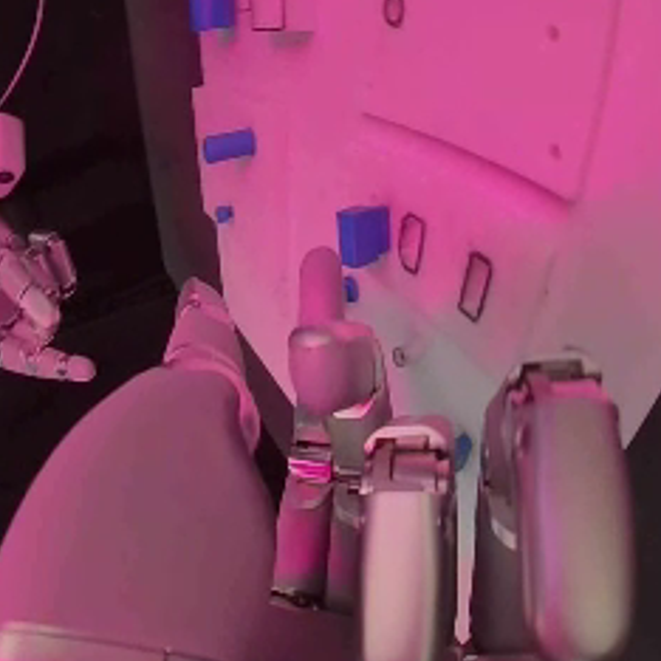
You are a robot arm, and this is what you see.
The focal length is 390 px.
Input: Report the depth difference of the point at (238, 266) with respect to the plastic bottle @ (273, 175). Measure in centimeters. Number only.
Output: not in view
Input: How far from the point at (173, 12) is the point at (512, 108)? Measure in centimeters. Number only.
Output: 37.5
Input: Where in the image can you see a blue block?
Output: (365, 233)
